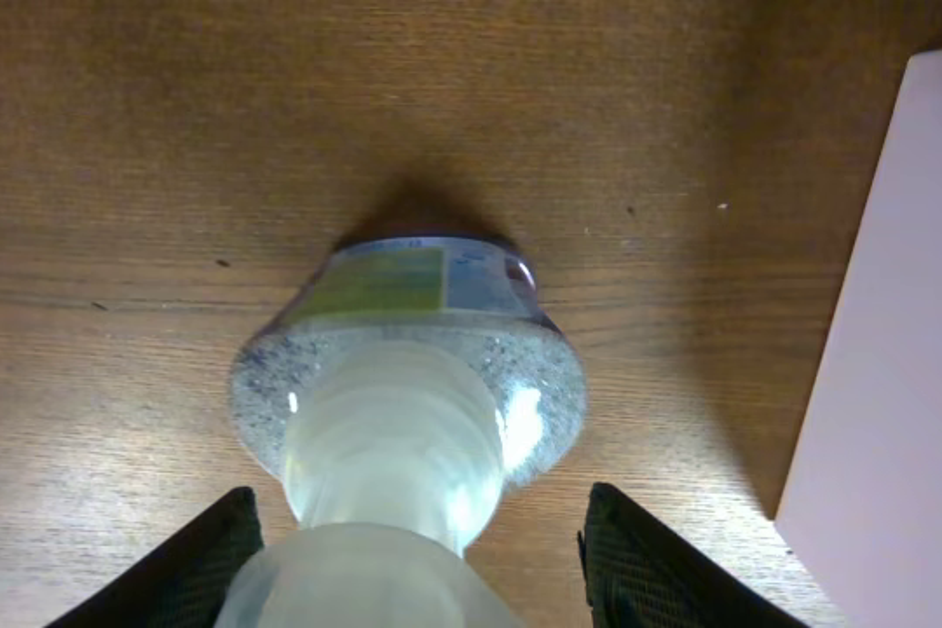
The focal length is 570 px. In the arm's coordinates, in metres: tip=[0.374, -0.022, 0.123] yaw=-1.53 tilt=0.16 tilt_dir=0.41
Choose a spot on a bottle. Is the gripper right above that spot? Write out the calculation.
Bottle: pixel (410, 377)
Spot straight below the gripper: (426, 474)
Gap right in the picture: about -0.005 m
Gap up in the picture: about 0.012 m
Picture right, in the arm's axes = (cos(yaw), sin(yaw)) = (cos(-1.53), sin(-1.53)) = (0.041, -0.999)
Picture up, in the arm's axes = (-sin(yaw), cos(yaw)) = (0.999, 0.041)
Move = gap right * picture right + gap up * picture up = -0.005 * (0.041, -0.999) + 0.012 * (0.999, 0.041) = (0.012, 0.005) m
New position = tip + move = (0.374, -0.022) + (0.012, 0.005) = (0.386, -0.017) m
Length of the move = sqrt(0.012^2 + 0.005^2) = 0.013 m
Lined up (within 0.02 m)? 0.013 < 0.02, so yes
